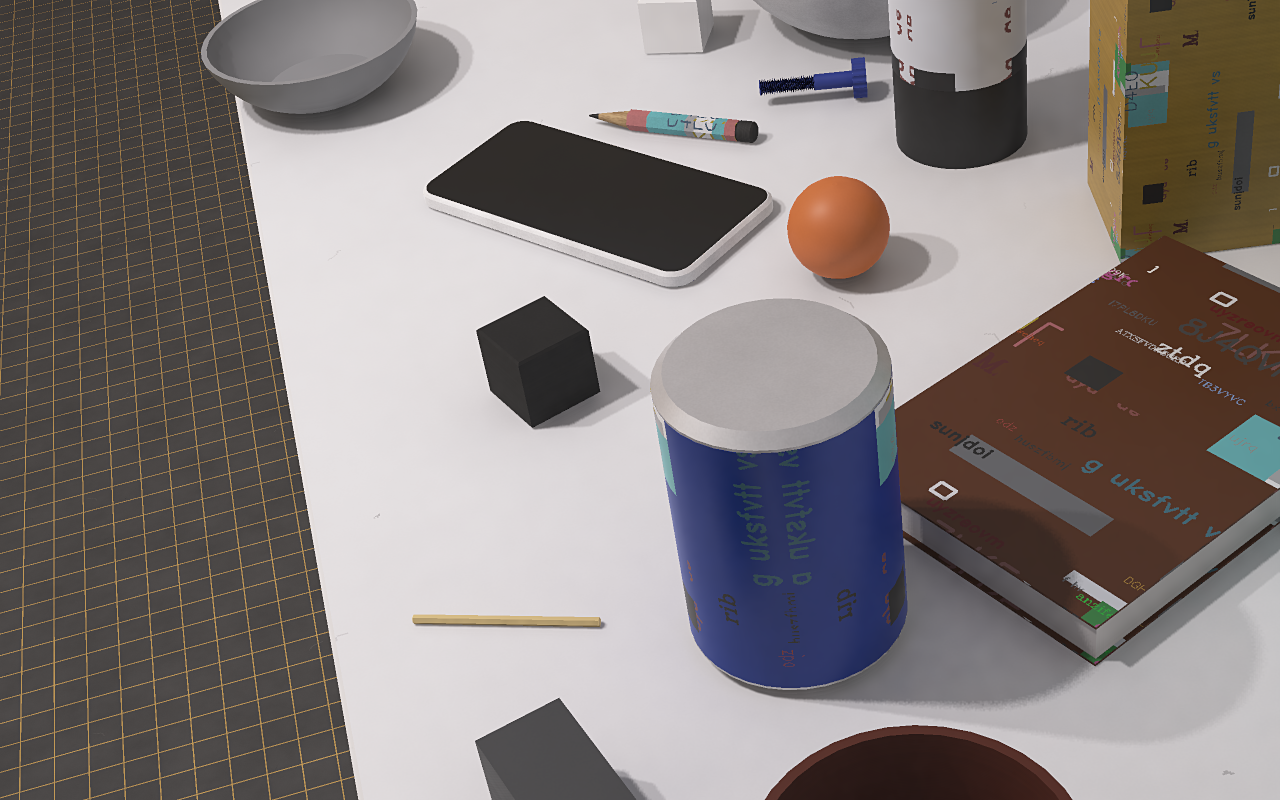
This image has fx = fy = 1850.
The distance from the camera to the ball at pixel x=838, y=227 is 0.752 m.
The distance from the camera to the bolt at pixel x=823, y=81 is 0.892 m.
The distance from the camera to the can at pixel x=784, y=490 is 0.545 m.
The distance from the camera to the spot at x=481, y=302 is 0.805 m.
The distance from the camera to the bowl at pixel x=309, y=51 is 1.004 m.
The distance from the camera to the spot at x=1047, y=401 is 0.673 m.
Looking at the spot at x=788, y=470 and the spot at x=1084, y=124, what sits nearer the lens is the spot at x=788, y=470.
